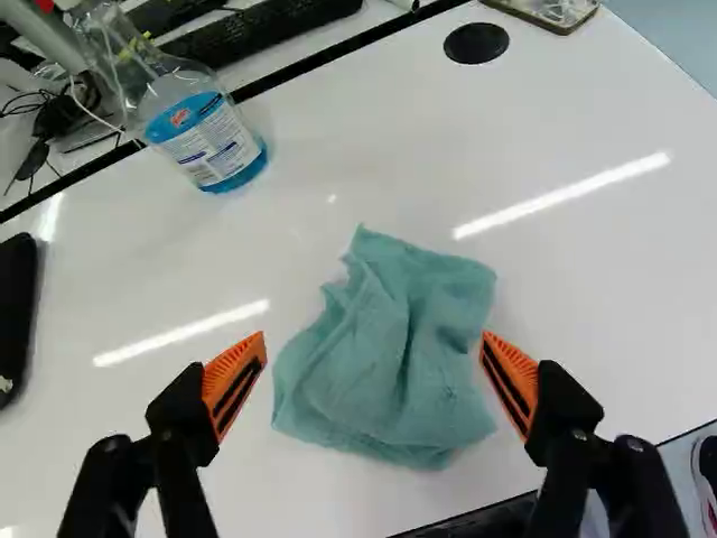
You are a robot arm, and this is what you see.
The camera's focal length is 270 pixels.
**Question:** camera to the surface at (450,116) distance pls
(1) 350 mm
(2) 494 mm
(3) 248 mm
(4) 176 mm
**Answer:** 1

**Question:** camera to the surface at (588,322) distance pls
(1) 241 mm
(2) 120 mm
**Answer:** 1

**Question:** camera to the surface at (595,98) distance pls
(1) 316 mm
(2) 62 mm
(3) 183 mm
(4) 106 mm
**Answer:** 1

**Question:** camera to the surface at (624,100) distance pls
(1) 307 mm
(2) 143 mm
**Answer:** 1

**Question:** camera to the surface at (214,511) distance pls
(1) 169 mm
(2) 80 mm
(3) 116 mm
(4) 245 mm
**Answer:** 4

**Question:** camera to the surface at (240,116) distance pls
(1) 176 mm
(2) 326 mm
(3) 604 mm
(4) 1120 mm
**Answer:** 2

